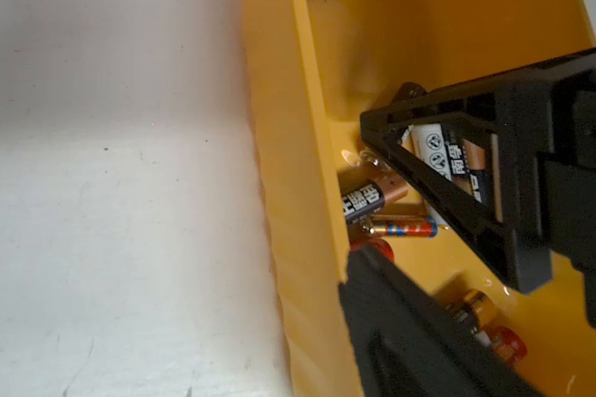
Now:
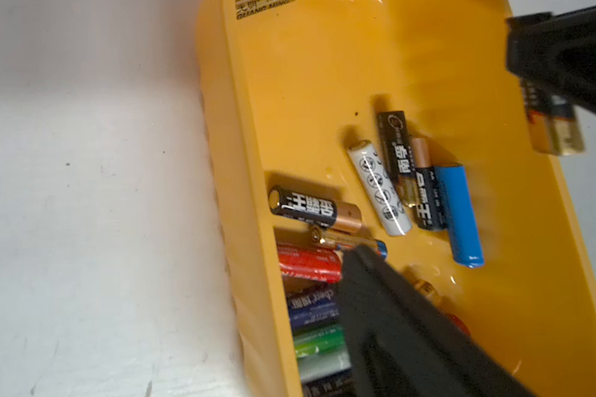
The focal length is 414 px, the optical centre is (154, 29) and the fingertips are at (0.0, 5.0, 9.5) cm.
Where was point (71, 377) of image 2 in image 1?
[106, 379]
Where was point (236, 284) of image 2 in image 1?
[284, 284]
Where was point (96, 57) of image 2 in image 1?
[138, 37]
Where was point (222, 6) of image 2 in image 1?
out of view
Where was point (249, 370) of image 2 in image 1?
[297, 378]
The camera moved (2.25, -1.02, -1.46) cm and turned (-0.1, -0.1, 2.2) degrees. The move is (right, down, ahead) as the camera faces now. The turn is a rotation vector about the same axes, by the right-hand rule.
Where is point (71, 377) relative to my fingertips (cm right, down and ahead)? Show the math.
Same point in image 1: (106, 379)
Lens distortion: small
Without the rotation = (106, 379) rotated by (0.1, 0.1, -2.2) degrees = (120, 379)
Disparity in x = 120 - 71 = 49 px
Pixels from centre = 120 - 154 = -34 px
Depth = (focal length · move right - pixels from centre · move ahead) / disparity = (414 · 2.25 - (-34) · (-1.46)) / 49 = (931.5 - 49.64) / 49 = 881.86 / 49 = 18.0 cm
Right of the camera ≈ -3.6 cm
Down from the camera ≈ 14.2 cm
From the fingertips = (right, down, depth) - fingertips = (-3.6, 14.2, 18.0) - (0.0, 5.0, 9.5) = (-3.6, 9.2, 8.5) cm
Between the fingers? no
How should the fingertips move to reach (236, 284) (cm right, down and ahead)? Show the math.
Same point in image 1: (284, 284)
Lens distortion: small
Without the rotation = (284, 284) rotated by (0.1, 0.1, -2.2) degrees = (294, 278)
Disparity in x = 294 - 236 = 58 px
Pixels from centre = 294 - 154 = 140 px
Depth = (focal length · move right - pixels from centre · move ahead) / disparity = (414 · 2.25 - 140 · (-1.46)) / 58 = (931.5 - (-204.4)) / 58 = 1135.9 / 58 = 19.6 cm
Right of the camera ≈ 3.9 cm
Down from the camera ≈ 11.3 cm
From the fingertips = (right, down, depth) - fingertips = (3.9, 11.3, 19.6) - (0.0, 5.0, 9.5) = (3.9, 6.3, 10.1) cm
Between the fingers? no
